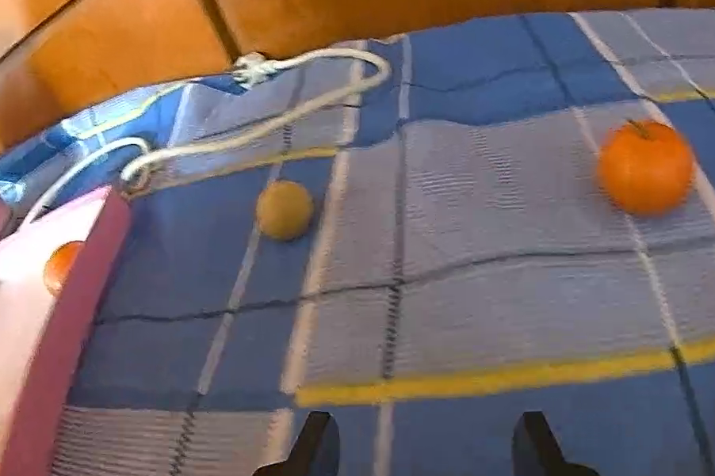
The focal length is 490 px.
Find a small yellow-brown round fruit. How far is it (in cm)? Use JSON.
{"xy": [283, 210], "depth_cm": 21.7}
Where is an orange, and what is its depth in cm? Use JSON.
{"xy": [644, 160], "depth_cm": 16.1}
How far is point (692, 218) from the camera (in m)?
0.172
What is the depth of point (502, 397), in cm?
14.4
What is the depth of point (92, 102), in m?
0.404
